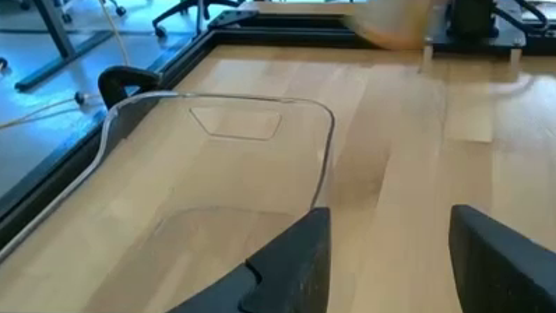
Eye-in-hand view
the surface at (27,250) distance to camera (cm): 40.2
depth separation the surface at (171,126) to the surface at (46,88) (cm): 224.8
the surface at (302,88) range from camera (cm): 54.6
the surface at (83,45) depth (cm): 319.9
